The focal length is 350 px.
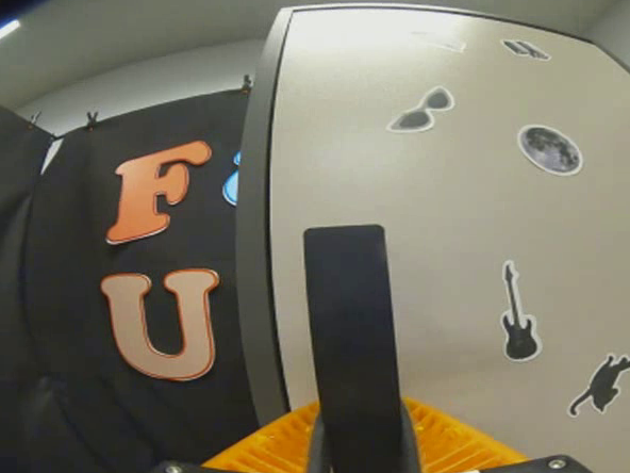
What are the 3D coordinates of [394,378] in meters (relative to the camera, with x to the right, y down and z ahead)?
(0.031, 0.064, 0.122)

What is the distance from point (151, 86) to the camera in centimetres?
156.3

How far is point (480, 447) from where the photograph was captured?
8.3 cm

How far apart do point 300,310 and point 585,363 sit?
17.3 cm

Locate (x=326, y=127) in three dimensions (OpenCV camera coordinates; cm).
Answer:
(0.5, -7.7, 20.2)

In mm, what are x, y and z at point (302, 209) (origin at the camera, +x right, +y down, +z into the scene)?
(-7, -17, 182)

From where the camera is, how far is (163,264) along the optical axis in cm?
57.5

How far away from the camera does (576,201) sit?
174 millimetres

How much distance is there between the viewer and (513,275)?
0.165m

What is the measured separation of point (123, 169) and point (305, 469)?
0.730 m

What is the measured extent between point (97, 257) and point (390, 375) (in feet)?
2.194

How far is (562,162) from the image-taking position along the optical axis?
7.22 inches

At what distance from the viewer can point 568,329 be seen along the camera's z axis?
0.496 feet

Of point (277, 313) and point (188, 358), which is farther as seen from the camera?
point (188, 358)

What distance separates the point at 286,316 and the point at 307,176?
0.290 feet

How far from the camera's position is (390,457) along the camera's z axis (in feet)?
0.363

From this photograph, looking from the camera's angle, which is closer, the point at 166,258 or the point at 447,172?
the point at 447,172

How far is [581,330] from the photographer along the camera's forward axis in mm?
149

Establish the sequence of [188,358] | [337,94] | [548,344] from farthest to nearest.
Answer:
1. [188,358]
2. [337,94]
3. [548,344]

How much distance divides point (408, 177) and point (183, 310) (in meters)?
0.489

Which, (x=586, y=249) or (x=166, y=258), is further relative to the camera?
(x=166, y=258)

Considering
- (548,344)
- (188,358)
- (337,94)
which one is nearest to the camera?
(548,344)

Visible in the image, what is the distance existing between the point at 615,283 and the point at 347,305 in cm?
18.4
